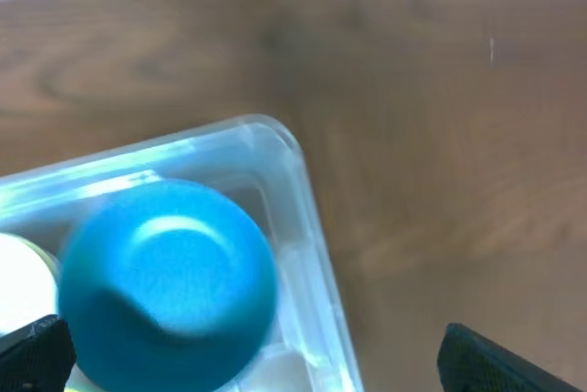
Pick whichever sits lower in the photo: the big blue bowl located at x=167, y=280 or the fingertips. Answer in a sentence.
In the photo, the fingertips appear lower than the big blue bowl located at x=167, y=280.

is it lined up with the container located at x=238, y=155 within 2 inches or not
Yes

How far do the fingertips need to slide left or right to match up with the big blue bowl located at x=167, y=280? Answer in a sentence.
Lining my fingers up with the big blue bowl takes a sideways move of 2.9 inches to the left.

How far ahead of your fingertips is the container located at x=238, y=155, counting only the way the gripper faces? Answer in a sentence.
The fingertips would come level with the container located at x=238, y=155 after a forward move of 9.0 inches.

